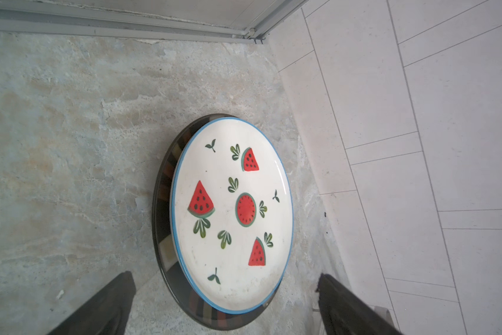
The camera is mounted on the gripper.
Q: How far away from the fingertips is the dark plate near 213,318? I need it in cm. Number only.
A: 12.4
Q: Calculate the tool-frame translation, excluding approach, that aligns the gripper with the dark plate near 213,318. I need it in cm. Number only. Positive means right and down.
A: [-1.1, 11.4]
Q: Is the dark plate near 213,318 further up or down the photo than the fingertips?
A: down
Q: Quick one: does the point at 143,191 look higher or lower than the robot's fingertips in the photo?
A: higher
